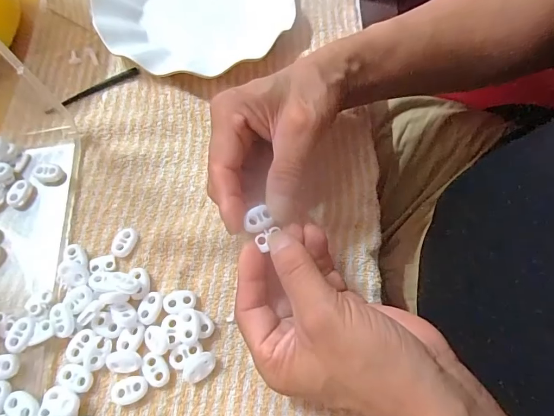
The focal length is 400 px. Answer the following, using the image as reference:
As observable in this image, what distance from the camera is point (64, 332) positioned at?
25.6cm

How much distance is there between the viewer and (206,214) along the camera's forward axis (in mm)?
307

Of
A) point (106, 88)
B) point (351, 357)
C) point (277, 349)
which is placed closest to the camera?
point (351, 357)

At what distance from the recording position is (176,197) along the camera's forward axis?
1.026ft

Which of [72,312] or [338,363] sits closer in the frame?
[338,363]

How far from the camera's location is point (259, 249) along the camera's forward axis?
0.814 feet

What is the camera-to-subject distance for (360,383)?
192 millimetres

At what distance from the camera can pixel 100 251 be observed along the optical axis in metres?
0.290

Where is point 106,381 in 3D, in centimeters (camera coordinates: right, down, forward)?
(-11.1, 11.3, 25.4)

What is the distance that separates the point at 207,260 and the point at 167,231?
38 mm

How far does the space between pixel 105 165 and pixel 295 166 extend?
0.549 feet

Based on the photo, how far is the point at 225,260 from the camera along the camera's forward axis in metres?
0.293

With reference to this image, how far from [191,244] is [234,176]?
75 millimetres

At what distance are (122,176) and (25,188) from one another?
2.81 inches

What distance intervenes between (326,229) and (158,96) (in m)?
0.188

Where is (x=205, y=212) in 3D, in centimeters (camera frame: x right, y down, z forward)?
(-5.6, 0.4, 30.7)

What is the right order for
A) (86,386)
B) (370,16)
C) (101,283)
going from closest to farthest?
(86,386), (101,283), (370,16)

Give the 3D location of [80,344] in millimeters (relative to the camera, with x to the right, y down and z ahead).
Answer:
(-130, 90, 256)

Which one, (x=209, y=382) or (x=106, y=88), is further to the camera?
(x=106, y=88)

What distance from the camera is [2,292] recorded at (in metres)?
0.272

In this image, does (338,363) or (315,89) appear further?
(315,89)

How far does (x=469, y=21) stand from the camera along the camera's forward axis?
1.048 feet

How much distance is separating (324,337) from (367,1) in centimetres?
119.9
